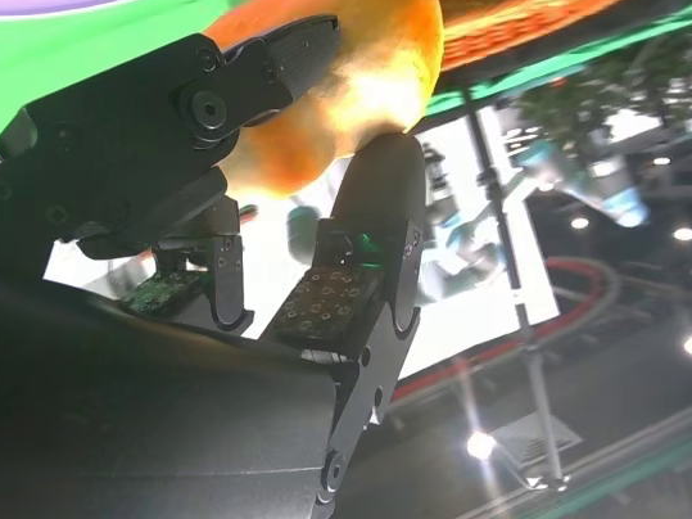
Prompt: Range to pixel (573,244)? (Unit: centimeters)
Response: Roughly 536.4 centimeters from the viewpoint.

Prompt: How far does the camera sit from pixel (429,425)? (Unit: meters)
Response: 3.972 meters.

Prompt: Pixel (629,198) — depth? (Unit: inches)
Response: It's about 47.6 inches away.

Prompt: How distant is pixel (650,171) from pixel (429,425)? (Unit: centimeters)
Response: They're about 332.7 centimeters apart.

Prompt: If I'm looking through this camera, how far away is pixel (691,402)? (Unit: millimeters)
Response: Around 3109 millimeters.

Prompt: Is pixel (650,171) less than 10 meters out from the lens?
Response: Yes

